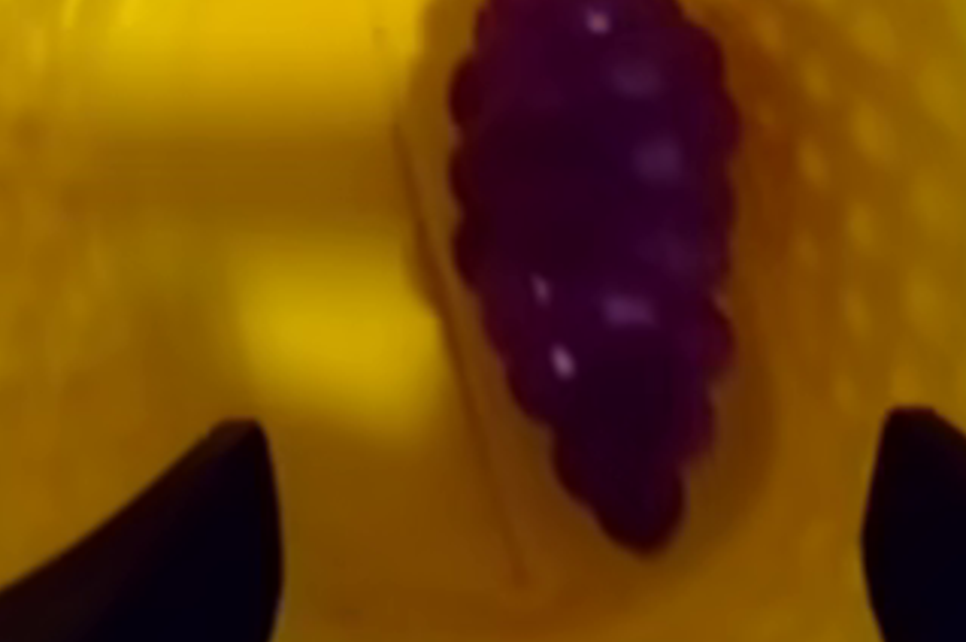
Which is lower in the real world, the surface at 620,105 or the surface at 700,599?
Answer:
surface at 700,599
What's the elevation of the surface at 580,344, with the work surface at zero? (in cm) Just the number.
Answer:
6.4
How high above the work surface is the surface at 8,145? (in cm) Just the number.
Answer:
4.4
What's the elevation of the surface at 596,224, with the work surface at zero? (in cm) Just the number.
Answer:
6.7
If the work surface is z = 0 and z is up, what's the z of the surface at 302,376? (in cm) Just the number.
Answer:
0.0
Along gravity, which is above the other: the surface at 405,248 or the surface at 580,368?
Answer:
surface at 580,368
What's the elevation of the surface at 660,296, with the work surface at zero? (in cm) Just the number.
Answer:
6.5
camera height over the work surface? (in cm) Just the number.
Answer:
26.5
